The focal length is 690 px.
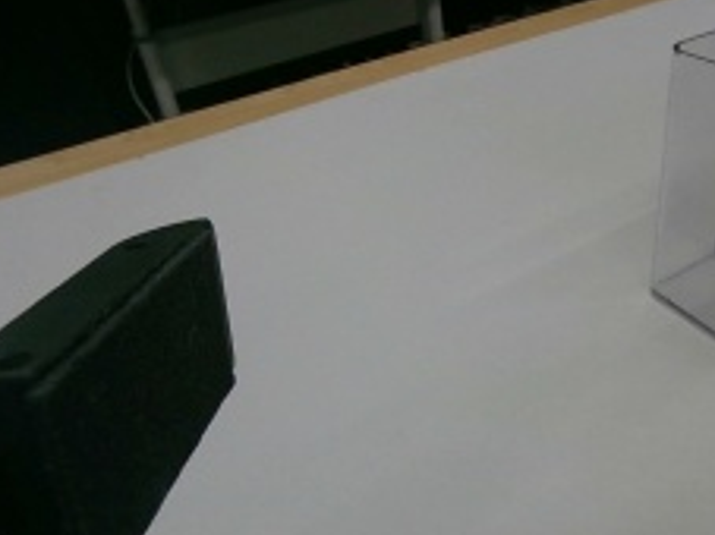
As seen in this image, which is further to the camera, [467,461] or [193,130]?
[193,130]

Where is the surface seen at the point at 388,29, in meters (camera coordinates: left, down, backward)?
(-0.098, -0.689, -2.007)

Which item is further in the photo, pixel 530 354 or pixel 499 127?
pixel 499 127

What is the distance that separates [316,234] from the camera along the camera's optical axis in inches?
13.99

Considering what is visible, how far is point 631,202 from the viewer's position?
12.93 inches

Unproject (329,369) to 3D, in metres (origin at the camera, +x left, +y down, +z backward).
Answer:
(0.010, 0.040, -0.272)

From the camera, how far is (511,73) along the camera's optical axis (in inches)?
19.24

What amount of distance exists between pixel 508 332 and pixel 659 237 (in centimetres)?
7.0

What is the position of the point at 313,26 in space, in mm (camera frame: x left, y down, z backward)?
(109, -646, -1892)

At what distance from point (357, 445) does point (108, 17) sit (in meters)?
1.906

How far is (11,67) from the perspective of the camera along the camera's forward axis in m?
1.935

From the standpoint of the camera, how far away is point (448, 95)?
0.473 meters

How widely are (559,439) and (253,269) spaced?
174 millimetres

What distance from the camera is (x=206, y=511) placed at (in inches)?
9.02

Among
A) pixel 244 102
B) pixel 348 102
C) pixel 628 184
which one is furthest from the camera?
pixel 244 102

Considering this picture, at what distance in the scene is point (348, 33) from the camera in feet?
6.404

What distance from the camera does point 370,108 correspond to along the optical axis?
0.472 meters

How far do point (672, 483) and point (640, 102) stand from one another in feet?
0.967

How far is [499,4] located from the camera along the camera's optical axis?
7.676 feet

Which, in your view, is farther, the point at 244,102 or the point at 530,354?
the point at 244,102

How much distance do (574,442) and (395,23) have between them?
6.343 ft

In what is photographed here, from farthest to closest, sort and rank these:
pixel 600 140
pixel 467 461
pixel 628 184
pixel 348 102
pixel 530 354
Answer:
pixel 348 102, pixel 600 140, pixel 628 184, pixel 530 354, pixel 467 461

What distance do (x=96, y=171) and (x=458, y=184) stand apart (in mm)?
227
